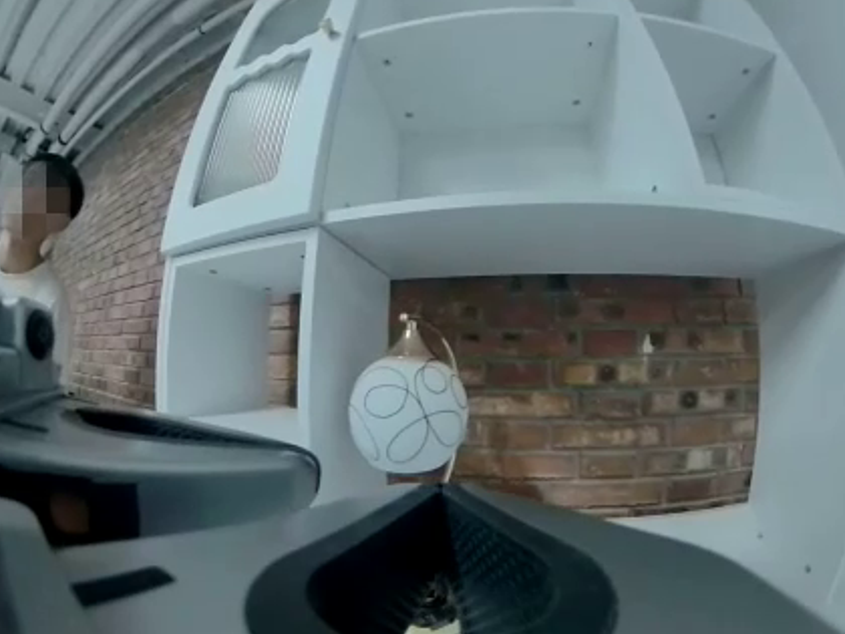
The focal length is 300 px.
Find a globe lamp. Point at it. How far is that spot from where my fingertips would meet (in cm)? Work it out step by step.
Where the fingertips would meet: at (429, 479), depth ≈ 10.7 cm
Globe lamp: at (407, 415), depth ≈ 27.1 cm
Forward = object depth − fingertip depth = 27.1 − 10.7 = 16.4 cm
Right of the fingertips ≈ -3.1 cm
Down from the fingertips ≈ 1.9 cm
Straight-line distance = √(forward² + right² + down²) = √(16.4² + (-3.1)² + 1.9²) = 16.8 cm
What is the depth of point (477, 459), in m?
0.556
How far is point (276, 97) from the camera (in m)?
0.334
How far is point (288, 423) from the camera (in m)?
0.421
